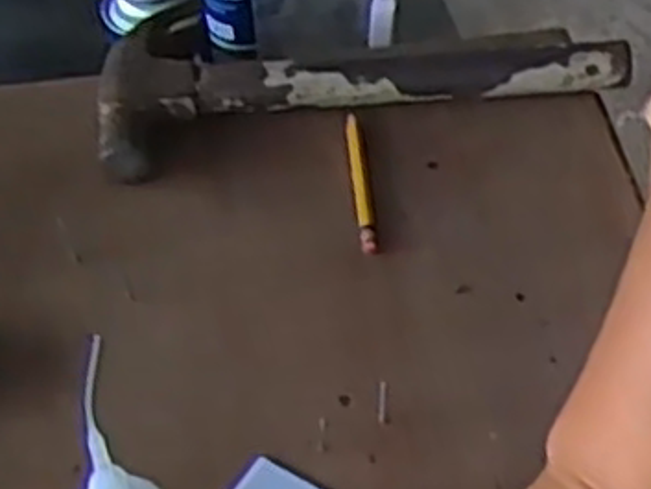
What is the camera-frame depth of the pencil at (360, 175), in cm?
64.2
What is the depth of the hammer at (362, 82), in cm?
67.9
